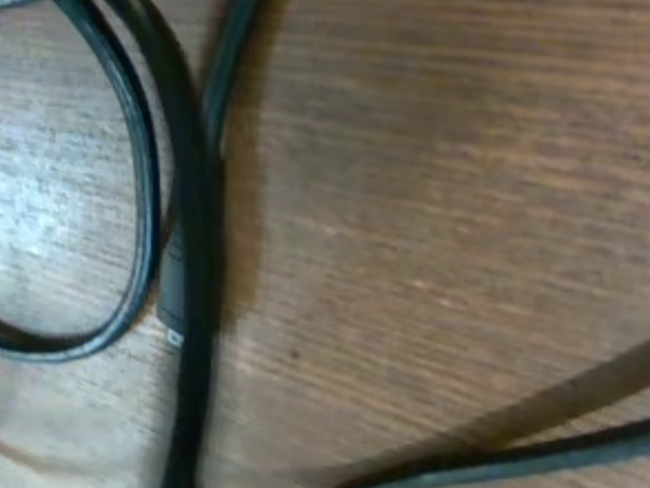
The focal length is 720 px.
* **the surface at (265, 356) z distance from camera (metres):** 0.167
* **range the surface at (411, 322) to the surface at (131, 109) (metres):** 0.072
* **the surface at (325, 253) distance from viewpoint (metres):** 0.152
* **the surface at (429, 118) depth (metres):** 0.134
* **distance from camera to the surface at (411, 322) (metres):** 0.149
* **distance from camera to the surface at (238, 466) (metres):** 0.183
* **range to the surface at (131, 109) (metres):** 0.147
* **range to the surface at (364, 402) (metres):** 0.160
